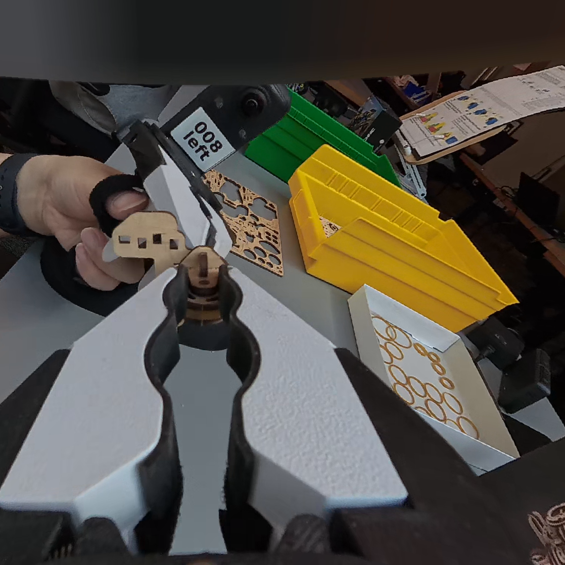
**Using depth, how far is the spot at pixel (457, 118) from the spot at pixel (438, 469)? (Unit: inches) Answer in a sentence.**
In the real scene, the spot at pixel (457, 118) and the spot at pixel (438, 469) are separated by 54.0 in, point to point.

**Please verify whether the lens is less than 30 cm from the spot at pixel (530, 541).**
No.

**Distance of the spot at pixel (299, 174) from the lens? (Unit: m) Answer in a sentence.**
The depth of the spot at pixel (299, 174) is 0.657 m.

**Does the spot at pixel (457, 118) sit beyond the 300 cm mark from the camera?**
No.

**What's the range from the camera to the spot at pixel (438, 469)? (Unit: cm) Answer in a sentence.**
The estimated depth of the spot at pixel (438, 469) from the camera is 7.3 cm.

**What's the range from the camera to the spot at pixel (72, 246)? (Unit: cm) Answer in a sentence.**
The camera sees the spot at pixel (72, 246) at a depth of 26.9 cm.

